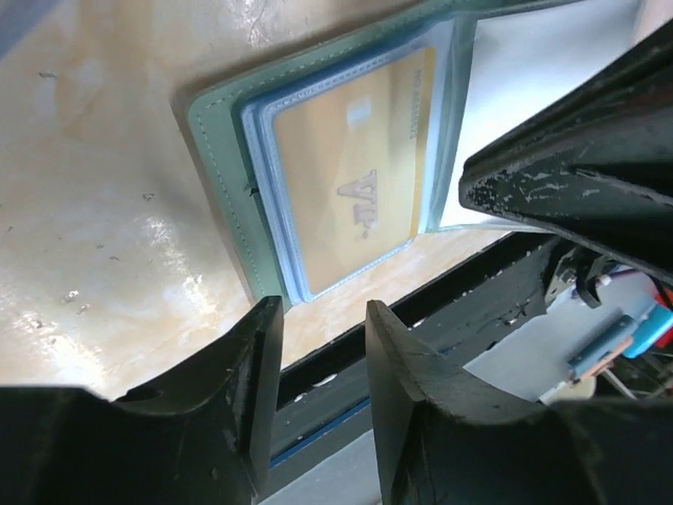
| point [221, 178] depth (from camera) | 13.3 centimeters |
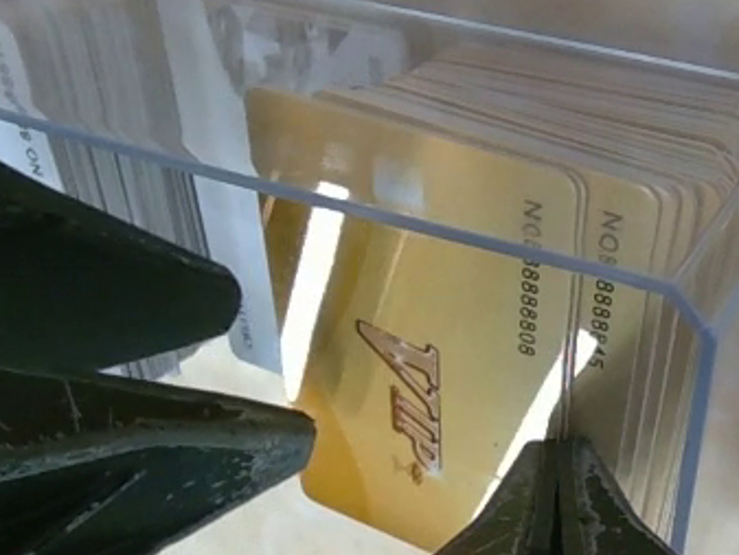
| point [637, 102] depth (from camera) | 13.3 centimeters |
